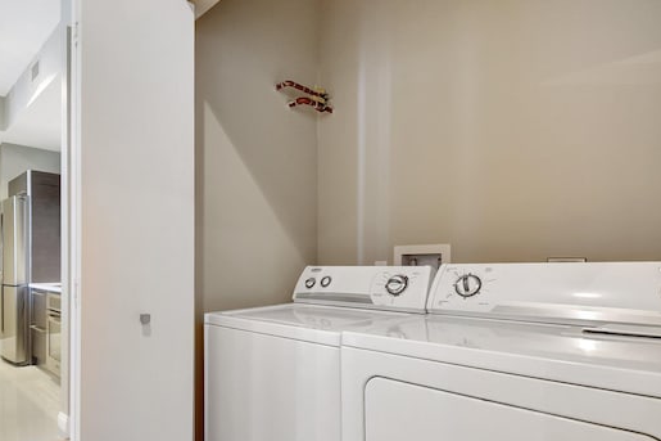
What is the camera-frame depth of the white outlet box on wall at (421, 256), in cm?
170.7
